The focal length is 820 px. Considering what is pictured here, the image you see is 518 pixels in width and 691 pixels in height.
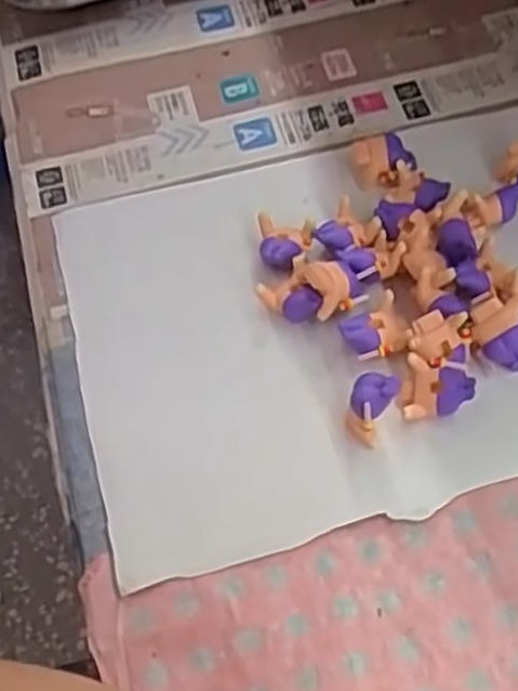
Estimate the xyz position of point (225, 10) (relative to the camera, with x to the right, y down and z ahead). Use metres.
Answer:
(-0.016, -0.195, 0.539)

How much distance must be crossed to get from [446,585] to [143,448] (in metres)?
0.140

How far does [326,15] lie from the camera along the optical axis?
20.68 inches

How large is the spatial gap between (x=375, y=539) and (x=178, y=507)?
8.1 cm

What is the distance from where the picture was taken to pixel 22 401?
136.4cm

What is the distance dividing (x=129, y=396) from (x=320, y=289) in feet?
0.317

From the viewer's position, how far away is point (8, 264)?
60.99 inches

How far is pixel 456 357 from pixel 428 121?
162mm

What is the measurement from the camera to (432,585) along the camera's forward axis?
0.300m

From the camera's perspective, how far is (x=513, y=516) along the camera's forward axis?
12.15 inches

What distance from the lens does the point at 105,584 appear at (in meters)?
0.319

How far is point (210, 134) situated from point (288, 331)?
14.5 centimetres

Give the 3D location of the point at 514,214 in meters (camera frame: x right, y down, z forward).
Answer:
(0.123, -0.061, 0.393)

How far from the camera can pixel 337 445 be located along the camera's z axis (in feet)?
1.111

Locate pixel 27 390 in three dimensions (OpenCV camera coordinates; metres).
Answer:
(-0.363, 0.082, 1.372)

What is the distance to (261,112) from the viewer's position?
1.556 feet

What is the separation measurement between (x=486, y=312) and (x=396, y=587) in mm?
123

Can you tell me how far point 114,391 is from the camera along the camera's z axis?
1.232 ft
